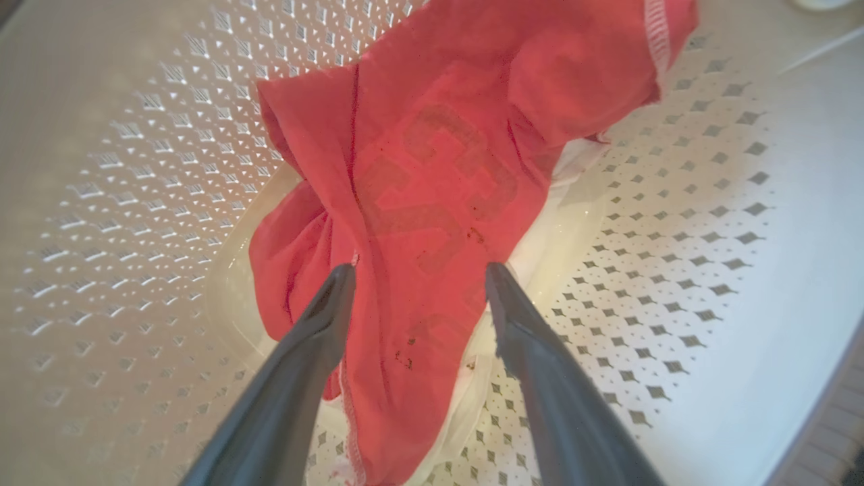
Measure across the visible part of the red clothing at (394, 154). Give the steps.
Physical size ~ 14.5 cm
Endpoints: (278, 79), (521, 237)
Size in pixels = sqrt((521 - 278)**2 + (237 - 79)**2) = 290 px
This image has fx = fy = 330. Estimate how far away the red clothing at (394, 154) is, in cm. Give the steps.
Distance = focal length * physical size / size in pixels = 330 * 14.5 / 290 = 16.5 cm
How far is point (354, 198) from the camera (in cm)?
16.6
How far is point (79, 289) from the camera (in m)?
0.124
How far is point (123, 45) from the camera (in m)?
0.092
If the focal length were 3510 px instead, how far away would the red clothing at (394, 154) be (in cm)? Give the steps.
Distance = focal length * physical size / size in pixels = 3510 * 14.5 / 290 = 175.5 cm
